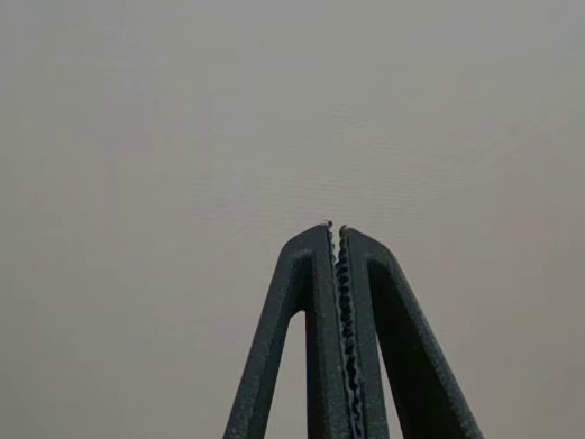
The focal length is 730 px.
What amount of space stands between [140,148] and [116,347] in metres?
0.18

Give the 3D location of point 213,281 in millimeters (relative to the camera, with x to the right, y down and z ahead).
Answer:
(-61, 48, 539)

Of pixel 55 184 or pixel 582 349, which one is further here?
pixel 582 349

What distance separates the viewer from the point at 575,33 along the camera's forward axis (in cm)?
44.6

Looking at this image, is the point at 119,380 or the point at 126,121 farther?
the point at 119,380

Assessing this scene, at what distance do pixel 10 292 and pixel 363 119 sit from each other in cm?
30.0

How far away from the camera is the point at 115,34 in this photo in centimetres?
44.2

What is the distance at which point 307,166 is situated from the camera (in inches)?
19.32

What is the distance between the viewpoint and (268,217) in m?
0.51

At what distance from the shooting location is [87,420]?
618 millimetres

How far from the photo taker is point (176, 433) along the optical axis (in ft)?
2.06

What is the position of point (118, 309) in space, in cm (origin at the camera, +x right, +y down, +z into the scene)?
(-13.8, 7.1, 55.2)

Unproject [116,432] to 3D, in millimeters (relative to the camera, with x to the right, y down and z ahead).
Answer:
(-162, 195, 626)

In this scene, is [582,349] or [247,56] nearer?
[247,56]

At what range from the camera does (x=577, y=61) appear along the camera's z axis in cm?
45.4

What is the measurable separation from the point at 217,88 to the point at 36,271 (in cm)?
20.3

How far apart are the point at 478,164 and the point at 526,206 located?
0.164 feet

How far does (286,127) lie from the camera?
1.558 feet

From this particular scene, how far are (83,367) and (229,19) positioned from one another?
1.037 ft

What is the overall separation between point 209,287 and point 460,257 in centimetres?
19.0

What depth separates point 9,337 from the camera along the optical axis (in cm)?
56.5
